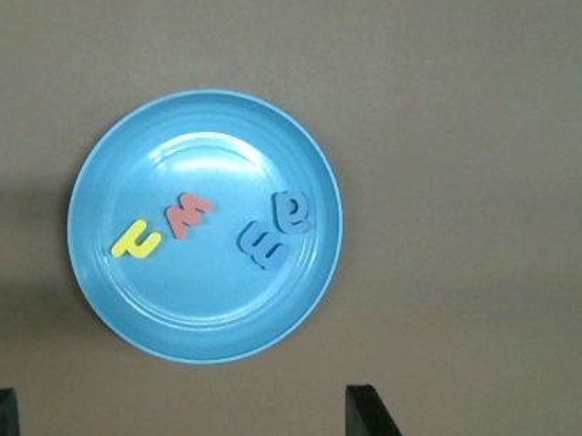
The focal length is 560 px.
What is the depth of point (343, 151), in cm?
43.0
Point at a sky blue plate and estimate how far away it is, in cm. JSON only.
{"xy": [205, 218], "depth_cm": 41.3}
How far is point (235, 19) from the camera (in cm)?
41.1
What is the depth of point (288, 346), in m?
0.436
